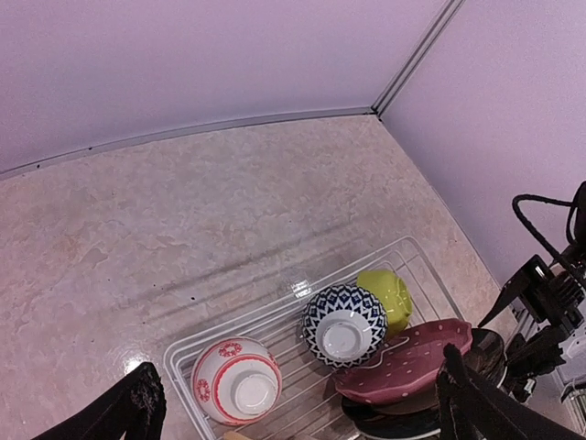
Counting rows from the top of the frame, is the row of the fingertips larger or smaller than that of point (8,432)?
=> The row number is smaller for the fingertips.
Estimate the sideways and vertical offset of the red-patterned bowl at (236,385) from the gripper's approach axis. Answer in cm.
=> To line the gripper up with the red-patterned bowl at (236,385) in its own frame, it should move 5.9 cm to the left and 19.7 cm down.
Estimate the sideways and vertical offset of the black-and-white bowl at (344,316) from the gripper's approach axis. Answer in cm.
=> Move the gripper 6.0 cm to the right and 17.7 cm down.
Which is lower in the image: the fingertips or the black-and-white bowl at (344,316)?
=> The fingertips are lower in the image.
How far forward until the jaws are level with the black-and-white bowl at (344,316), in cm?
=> The black-and-white bowl at (344,316): 21.9 cm.
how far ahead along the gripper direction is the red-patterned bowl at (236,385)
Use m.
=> I'd say 0.134 m.
